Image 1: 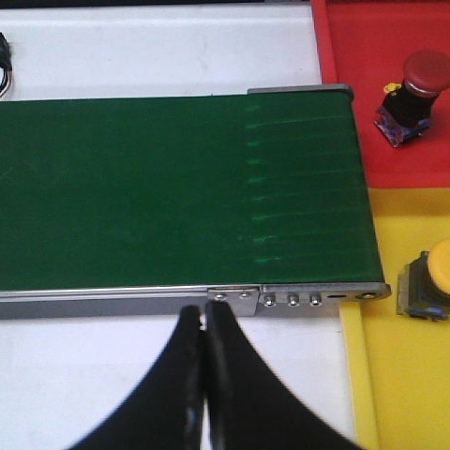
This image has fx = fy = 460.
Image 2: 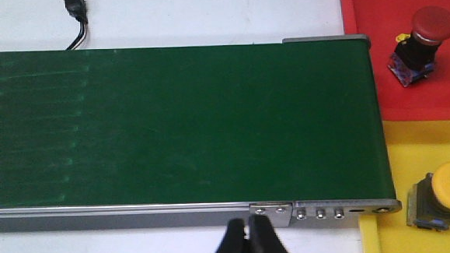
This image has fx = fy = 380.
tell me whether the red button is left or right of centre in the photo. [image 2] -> Right.
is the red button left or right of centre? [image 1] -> Right.
